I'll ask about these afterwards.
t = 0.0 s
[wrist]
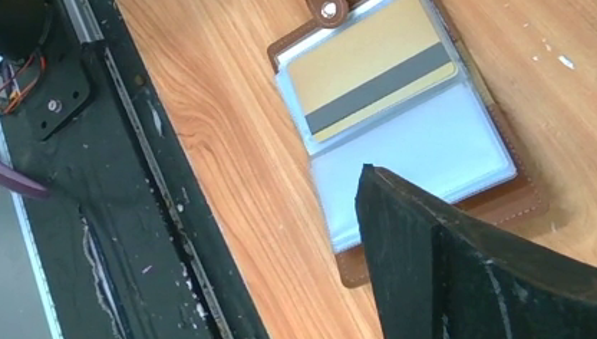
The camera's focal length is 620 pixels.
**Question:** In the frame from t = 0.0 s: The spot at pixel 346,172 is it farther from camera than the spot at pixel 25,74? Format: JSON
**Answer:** {"value": false}

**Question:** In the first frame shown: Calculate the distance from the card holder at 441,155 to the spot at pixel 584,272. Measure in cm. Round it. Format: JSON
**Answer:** {"value_cm": 22}

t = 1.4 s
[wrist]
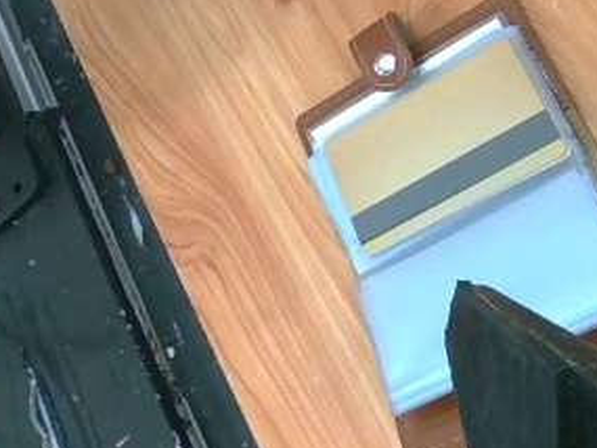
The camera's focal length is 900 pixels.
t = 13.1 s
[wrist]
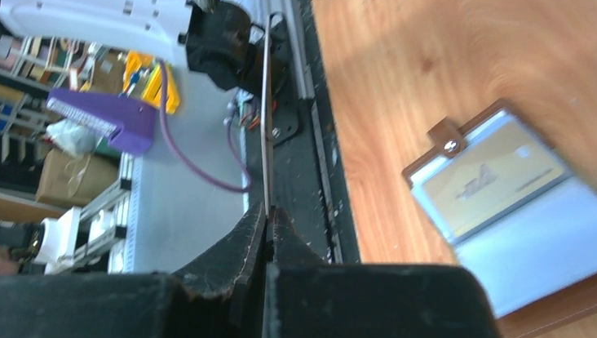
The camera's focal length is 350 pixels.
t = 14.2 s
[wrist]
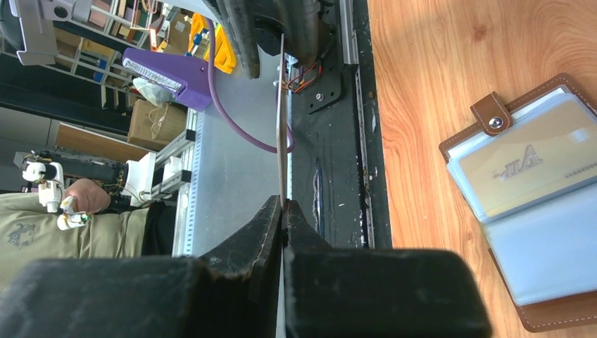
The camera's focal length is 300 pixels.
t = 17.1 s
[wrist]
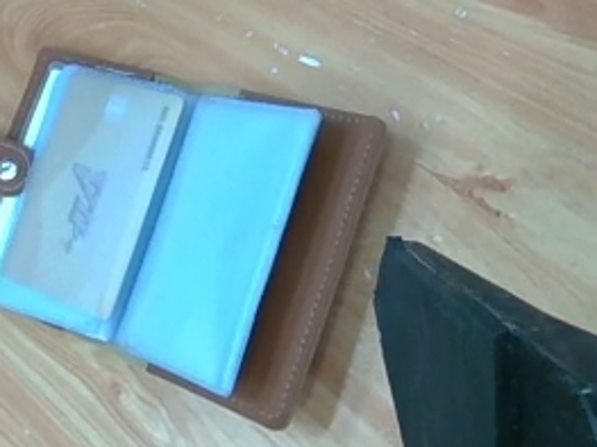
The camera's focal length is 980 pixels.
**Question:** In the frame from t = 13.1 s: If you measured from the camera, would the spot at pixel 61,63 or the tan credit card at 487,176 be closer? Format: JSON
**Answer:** {"value": "tan credit card at 487,176"}

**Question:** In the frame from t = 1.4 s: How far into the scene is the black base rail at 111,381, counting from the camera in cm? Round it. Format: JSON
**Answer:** {"value_cm": 42}

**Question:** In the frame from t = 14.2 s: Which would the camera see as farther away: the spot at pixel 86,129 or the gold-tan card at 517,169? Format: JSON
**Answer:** {"value": "spot at pixel 86,129"}

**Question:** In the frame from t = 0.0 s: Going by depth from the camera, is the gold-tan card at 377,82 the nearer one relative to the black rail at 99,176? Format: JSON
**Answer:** {"value": true}

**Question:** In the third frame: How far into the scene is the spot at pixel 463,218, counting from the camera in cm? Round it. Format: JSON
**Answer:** {"value_cm": 28}

